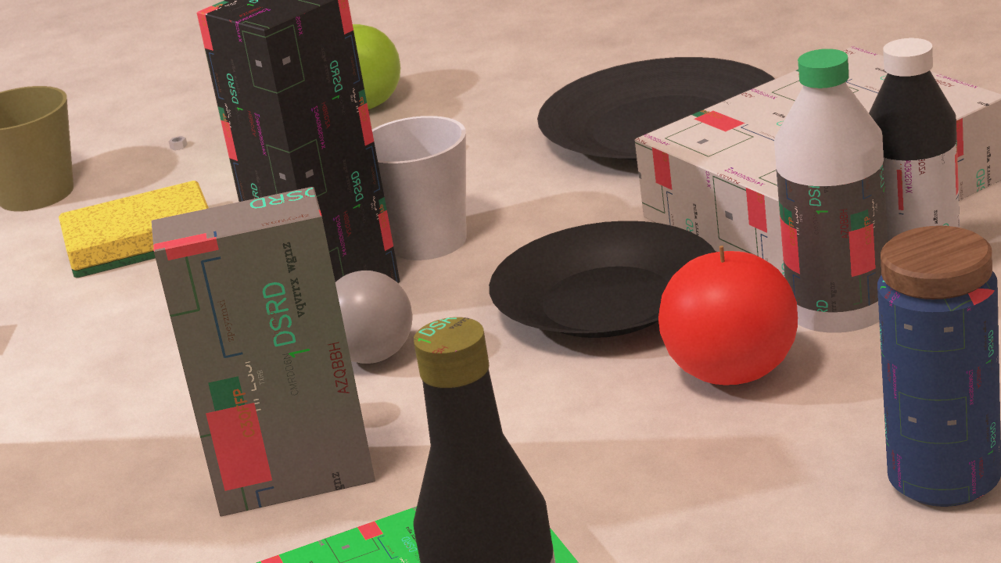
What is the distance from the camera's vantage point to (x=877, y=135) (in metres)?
1.188

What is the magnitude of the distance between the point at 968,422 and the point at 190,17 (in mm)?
1116

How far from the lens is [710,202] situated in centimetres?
133.1

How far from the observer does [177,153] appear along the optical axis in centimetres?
163.3

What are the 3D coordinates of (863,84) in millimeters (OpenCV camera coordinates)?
(262, -142, 1407)

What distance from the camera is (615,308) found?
1.289 m

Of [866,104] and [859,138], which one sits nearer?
[859,138]

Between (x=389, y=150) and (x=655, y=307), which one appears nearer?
(x=655, y=307)

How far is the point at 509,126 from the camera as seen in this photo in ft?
5.209

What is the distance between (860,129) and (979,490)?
0.247m

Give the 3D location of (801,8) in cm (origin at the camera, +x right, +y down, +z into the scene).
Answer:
(26.7, -24.2, 172.8)

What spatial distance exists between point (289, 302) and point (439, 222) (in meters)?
0.307

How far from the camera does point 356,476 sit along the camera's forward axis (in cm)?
114.9

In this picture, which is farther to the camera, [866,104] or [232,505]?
[866,104]

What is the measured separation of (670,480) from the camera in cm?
111.3

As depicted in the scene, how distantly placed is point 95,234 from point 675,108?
1.532 feet

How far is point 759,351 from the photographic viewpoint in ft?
3.787
